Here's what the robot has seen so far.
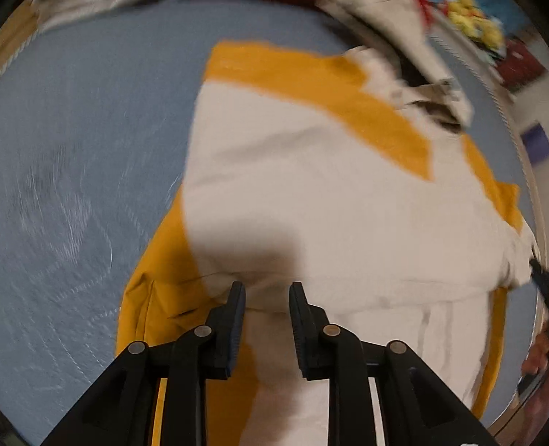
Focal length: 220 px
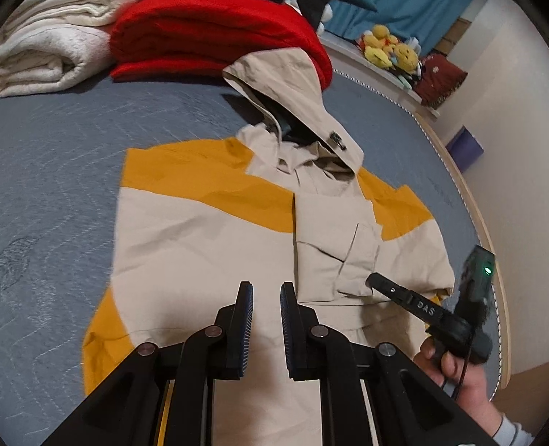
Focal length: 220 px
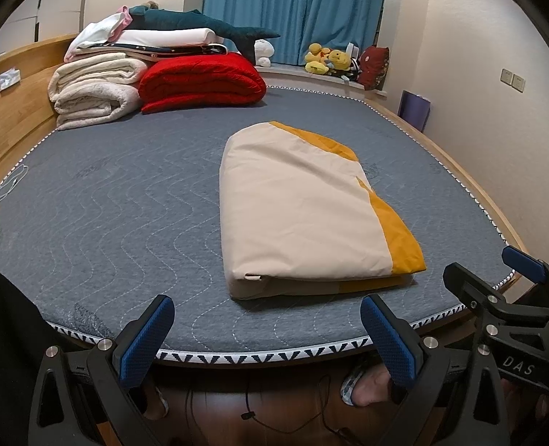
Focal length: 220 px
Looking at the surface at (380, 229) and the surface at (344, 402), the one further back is the surface at (344, 402).
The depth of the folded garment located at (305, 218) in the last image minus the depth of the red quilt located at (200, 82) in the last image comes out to -478 mm.
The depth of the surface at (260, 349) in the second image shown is 215 mm.
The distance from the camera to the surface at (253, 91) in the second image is 397 mm.
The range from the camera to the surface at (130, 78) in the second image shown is 378 mm.
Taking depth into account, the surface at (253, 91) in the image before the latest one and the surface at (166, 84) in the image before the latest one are 226 mm apart.
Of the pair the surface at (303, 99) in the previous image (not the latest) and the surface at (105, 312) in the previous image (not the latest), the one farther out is the surface at (303, 99) in the previous image (not the latest).
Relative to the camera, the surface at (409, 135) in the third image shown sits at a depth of 957 mm.
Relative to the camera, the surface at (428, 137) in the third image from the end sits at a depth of 240 mm.
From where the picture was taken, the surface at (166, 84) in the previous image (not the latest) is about 414 mm away.
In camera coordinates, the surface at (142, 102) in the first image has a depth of 185 mm.
